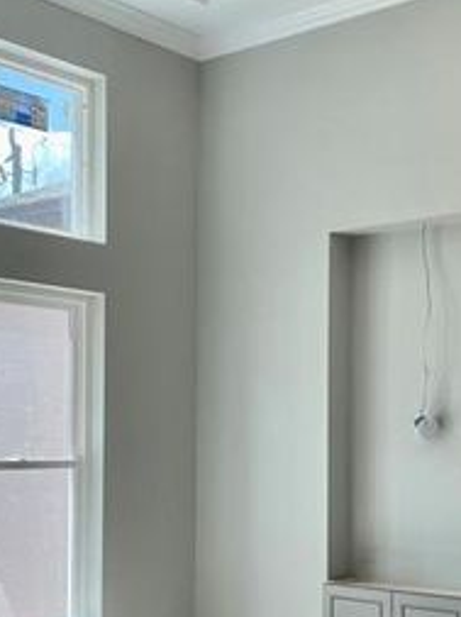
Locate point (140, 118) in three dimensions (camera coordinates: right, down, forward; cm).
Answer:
(-46, -96, 558)

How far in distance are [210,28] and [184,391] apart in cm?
190

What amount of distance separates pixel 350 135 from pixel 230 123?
30.4 inches

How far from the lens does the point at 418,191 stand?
198 inches

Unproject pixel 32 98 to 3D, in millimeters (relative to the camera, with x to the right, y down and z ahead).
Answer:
(-932, -977, 5175)

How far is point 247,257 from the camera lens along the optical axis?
18.5ft

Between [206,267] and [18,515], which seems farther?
[206,267]

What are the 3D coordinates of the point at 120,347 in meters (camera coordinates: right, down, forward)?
(-0.55, 0.20, 5.34)

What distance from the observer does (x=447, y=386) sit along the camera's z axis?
504 centimetres

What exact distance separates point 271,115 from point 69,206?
45.6 inches

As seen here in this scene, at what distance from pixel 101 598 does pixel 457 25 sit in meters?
3.16

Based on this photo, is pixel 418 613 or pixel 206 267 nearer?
pixel 418 613

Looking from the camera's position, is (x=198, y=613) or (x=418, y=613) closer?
(x=418, y=613)

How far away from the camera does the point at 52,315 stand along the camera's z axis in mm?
5134

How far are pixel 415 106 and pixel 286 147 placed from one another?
0.74 m

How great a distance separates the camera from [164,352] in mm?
5599

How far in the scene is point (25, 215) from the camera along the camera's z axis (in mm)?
5035

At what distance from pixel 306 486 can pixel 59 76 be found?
233 centimetres

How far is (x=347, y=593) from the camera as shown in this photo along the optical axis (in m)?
4.96

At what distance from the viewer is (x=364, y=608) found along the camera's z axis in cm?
489

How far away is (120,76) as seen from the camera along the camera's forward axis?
5509mm
